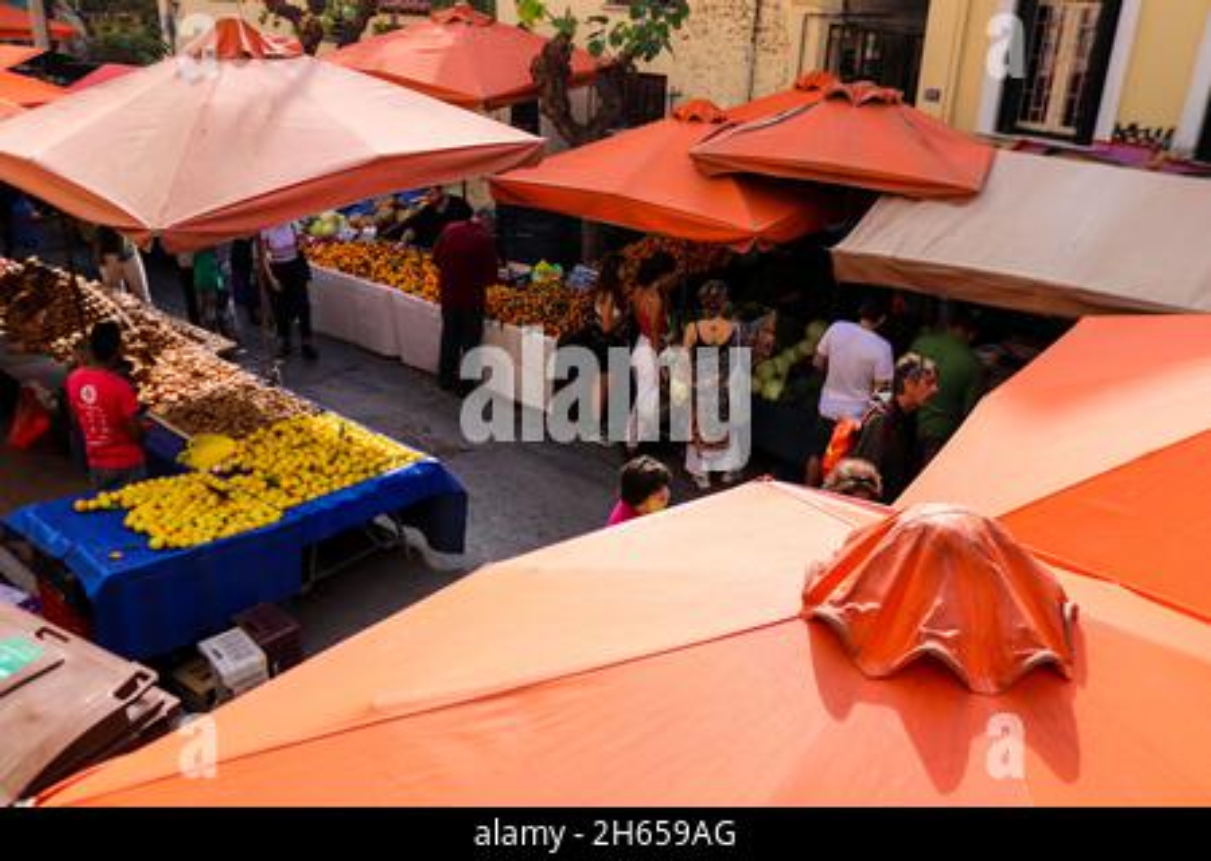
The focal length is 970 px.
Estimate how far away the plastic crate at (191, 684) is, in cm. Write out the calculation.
Edge pixels: (182, 662), (212, 707)
True size ≈ 30.8 cm
Size in the image = √((212 - 182)² + (707 - 662)²) = 54 px
Depth = focal length · true size / size in the image = 970 · 30.8 / 54 = 553.3 cm
